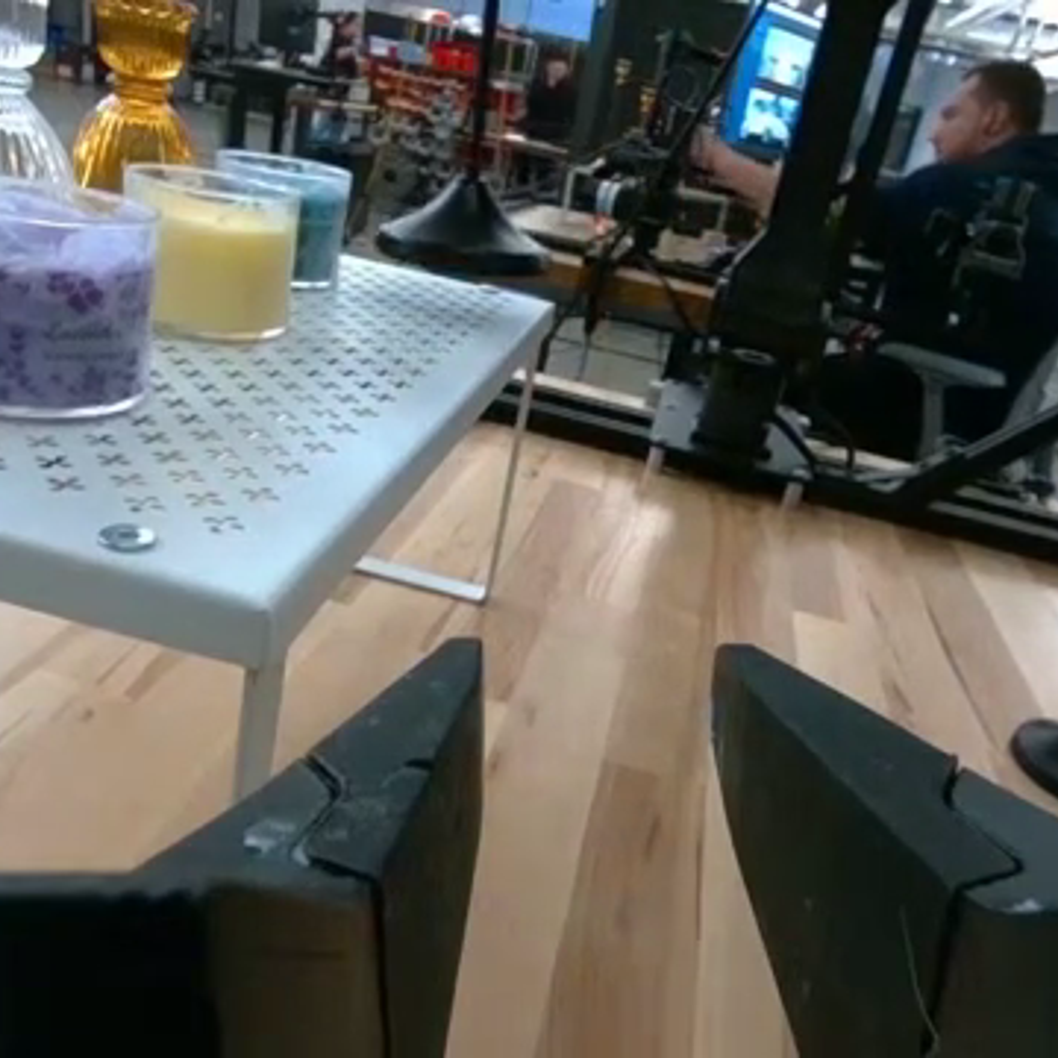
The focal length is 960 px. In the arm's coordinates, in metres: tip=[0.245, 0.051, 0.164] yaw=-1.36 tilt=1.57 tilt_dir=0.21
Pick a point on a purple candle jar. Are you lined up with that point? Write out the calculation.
Purple candle jar: pixel (27, 254)
Where the gripper would land if lowered vertically: below the picture
Offset right in the picture ≈ -0.124 m
Offset up in the picture ≈ 0.117 m
Picture right, in the arm's axes = (cos(yaw), sin(yaw)) = (cos(-1.36), sin(-1.36)) = (0.209, -0.978)
Picture up, in the arm's axes = (-sin(yaw), cos(yaw)) = (0.978, 0.209)
Move = offset right × picture right + offset up × picture up = -0.124 × (0.209, -0.978) + 0.117 × (0.978, 0.209) = (0.089, 0.146) m
New position = tip + move = (0.245, 0.051) + (0.089, 0.146) = (0.334, 0.197) m
Distance to move = √(0.089² + 0.146²) = 0.171 m
Lined up (within 0.02 m)? 0.171 ≥ 0.02, so no
